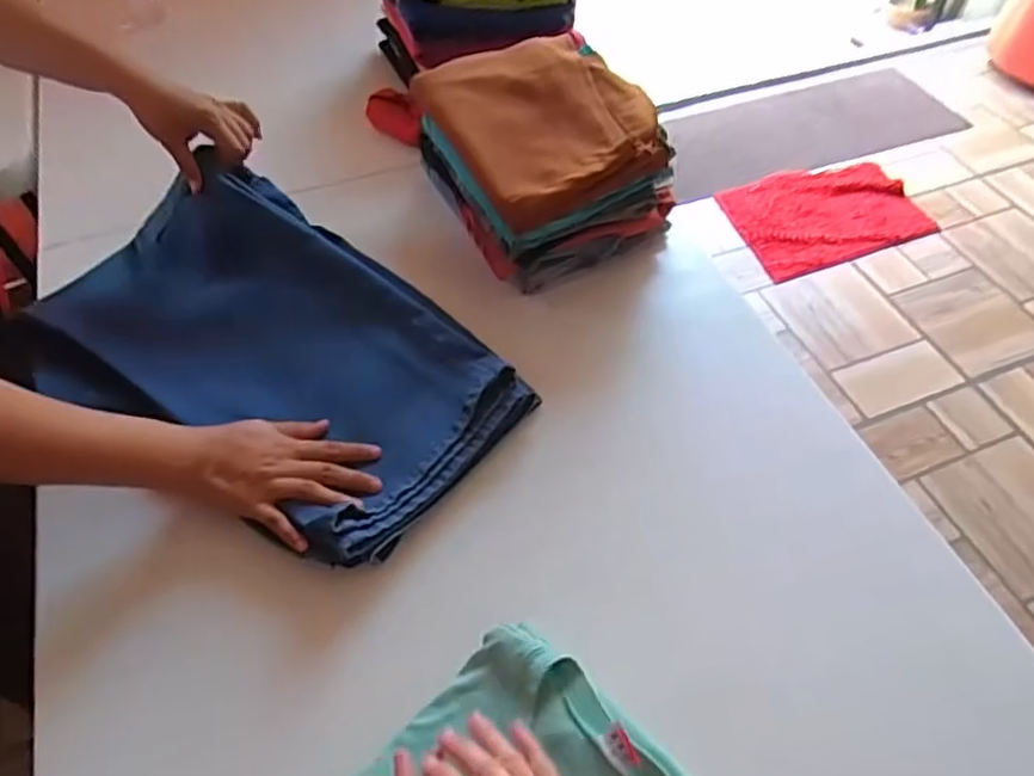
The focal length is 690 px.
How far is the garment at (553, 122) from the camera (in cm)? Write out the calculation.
Endpoints: (467, 170), (640, 87)
Actual span ~ 21.4 cm
Apparent span = sqrt((640 - 467)**2 + (170 - 87)**2) = 192 px
Depth = focal length * actual span / apparent span = 690 * 21.4 / 192 = 76.9 cm
